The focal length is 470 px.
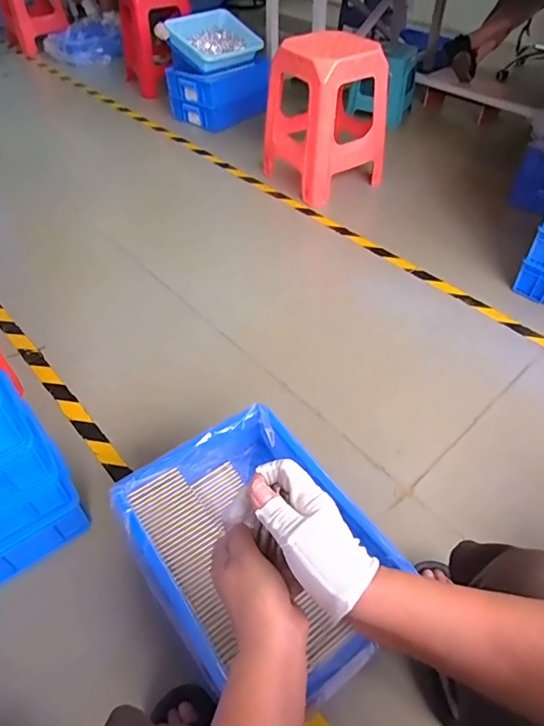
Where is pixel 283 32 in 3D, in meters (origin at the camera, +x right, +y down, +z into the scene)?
(0.054, -1.538, 2.199)

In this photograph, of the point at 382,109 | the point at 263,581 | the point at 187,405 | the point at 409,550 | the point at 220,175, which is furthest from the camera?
the point at 220,175

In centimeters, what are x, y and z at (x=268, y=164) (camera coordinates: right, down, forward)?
(-1.5, -76.0, 180.8)

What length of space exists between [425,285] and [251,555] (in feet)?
3.831

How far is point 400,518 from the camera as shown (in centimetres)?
98.2

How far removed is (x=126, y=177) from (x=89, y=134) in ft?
1.039

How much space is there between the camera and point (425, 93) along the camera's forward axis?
7.049 feet

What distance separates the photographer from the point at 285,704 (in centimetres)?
32.6

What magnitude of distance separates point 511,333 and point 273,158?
3.529 ft

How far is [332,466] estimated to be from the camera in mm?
1057

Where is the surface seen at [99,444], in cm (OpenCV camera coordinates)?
(-38.7, 18.2, 105.6)

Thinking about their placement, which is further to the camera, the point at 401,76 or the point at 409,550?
the point at 401,76

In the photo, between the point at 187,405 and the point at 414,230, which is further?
the point at 414,230

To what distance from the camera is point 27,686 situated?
2.539ft

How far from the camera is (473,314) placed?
4.235 ft

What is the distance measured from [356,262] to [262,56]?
1.226 meters

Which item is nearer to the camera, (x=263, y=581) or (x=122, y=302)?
(x=263, y=581)

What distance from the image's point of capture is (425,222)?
190.0 cm

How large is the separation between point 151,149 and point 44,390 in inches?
51.40

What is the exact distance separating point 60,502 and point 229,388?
47.0 cm

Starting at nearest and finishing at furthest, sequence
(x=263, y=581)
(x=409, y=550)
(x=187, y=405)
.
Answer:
1. (x=263, y=581)
2. (x=409, y=550)
3. (x=187, y=405)

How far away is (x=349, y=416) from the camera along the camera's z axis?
3.616 ft

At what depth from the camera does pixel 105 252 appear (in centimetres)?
152.3
